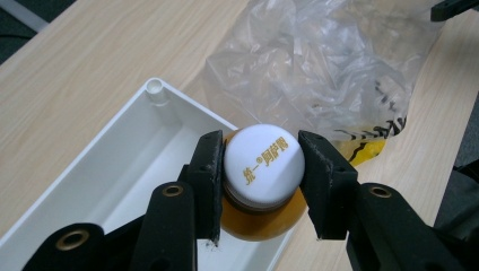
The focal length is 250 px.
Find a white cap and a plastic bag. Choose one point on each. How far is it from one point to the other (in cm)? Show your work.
White cap: at (263, 153), depth ≈ 9.1 cm
Plastic bag: at (313, 66), depth ≈ 26.7 cm
Gap in the image plane ≈ 10.9 cm
Depth gap = 26.7 - 9.1 = 17.6 cm
Total distance = √(gap in the image plane² + depth gap²) = √(10.9² + 17.6²) = 20.7 cm
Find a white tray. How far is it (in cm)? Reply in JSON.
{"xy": [133, 158], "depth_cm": 29.9}
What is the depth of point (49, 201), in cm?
22.0
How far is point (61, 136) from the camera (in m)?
0.318
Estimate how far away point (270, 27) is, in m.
0.306
